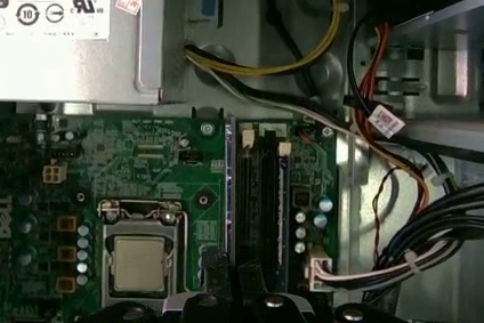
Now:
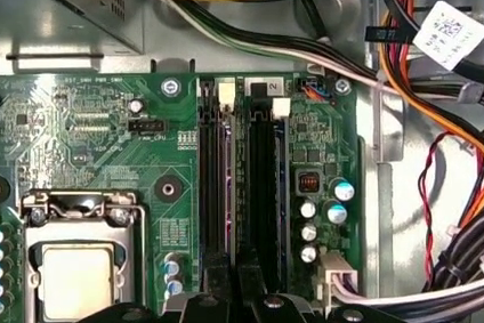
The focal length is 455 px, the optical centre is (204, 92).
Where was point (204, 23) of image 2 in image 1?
[233, 85]
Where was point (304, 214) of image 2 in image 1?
[297, 220]
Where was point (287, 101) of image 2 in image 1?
[289, 144]
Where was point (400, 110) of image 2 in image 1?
[367, 148]
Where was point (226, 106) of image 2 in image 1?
[247, 145]
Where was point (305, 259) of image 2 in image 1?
[297, 251]
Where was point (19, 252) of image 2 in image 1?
[97, 242]
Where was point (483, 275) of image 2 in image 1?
[405, 261]
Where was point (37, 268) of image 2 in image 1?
[110, 252]
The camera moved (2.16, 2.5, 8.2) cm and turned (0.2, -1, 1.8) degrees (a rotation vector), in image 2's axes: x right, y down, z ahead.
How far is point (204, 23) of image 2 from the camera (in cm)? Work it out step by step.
In image 1: (233, 85)
Lens distortion: small
With the camera's turn undone = (233, 85) rotated by (-0.2, 1, -1.8) degrees = (241, 86)
Shift in y = 86 - 23 = 63 px
Pixels from centre = 86 - 92 = -6 px
Depth = (focal length * move down - pixels from centre * move ahead) / shift = (455 * 2.5 - (-6) * 8.2) / 63 = (1137.5 - (-49.2)) / 63 = 1186.7 / 63 = 18.8 cm
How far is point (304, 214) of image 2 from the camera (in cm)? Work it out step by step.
In image 1: (297, 220)
Lens distortion: small
With the camera's turn undone = (297, 220) rotated by (-0.2, 1, -1.8) degrees = (309, 219)
Shift in x = 309 - 304 = 5 px, too small to triangulate
Estimated depth ~ 17.9 cm
